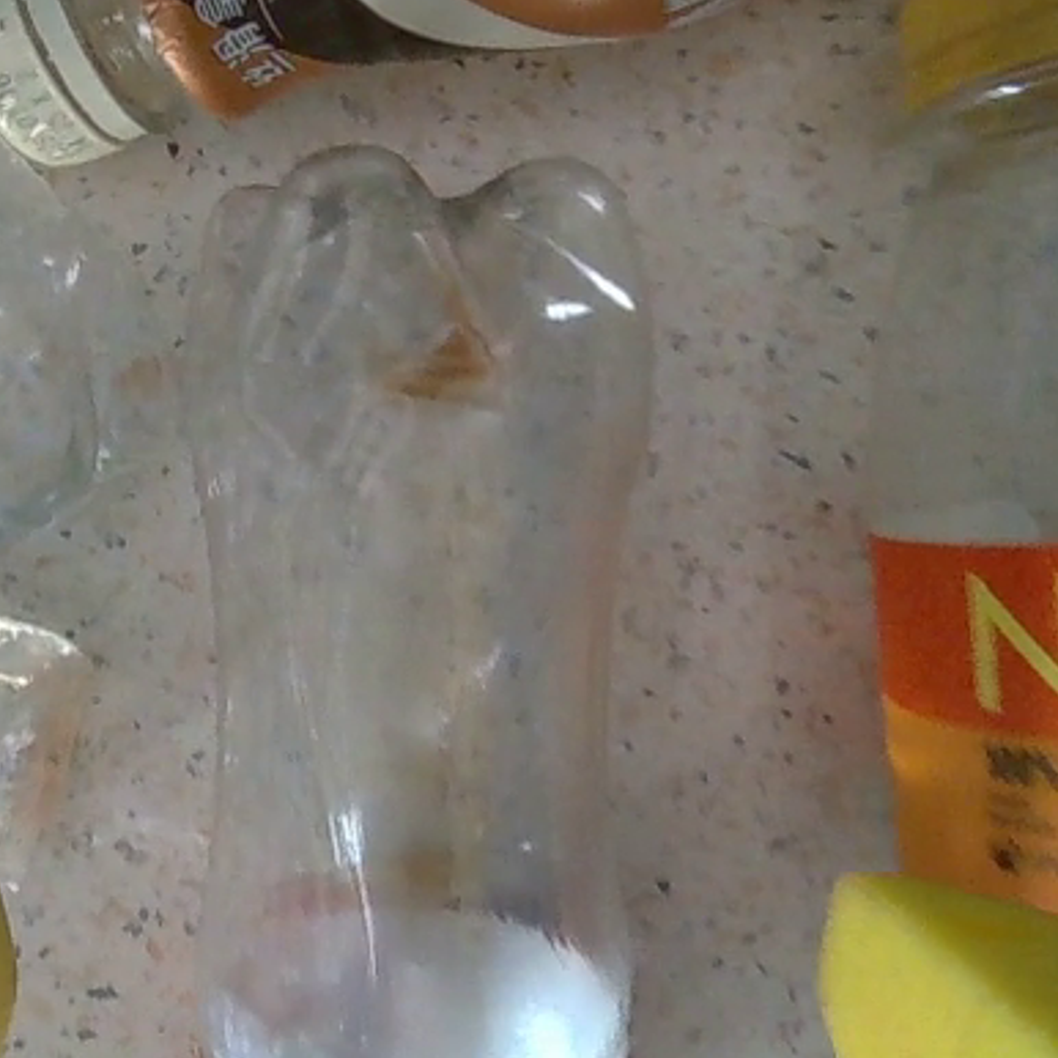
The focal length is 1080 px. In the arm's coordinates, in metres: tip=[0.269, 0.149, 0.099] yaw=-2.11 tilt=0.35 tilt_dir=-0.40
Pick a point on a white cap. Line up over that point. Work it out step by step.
White cap: pixel (20, 56)
Where the gripper would land: (437, 697)
Error right in the image: about -0.055 m
Error up in the image: about 0.093 m
Image right, in the arm's axes = (cos(yaw), sin(yaw)) = (cos(-2.11), sin(-2.11)) = (-0.513, -0.858)
Image up, in the arm's axes = (-sin(yaw), cos(yaw)) = (0.858, -0.513)
Move = error right * image right + error up * image up = -0.055 * (-0.513, -0.858) + 0.093 * (0.858, -0.513) = (0.108, -0.001) m
Target = tip + move = (0.269, 0.149) + (0.108, -0.001) = (0.377, 0.148) m
Distance to move = sqrt(0.108^2 + (-0.001)^2) = 0.108 m
Lined up before moving (within 0.02 m)? 0.108 >= 0.02, so no
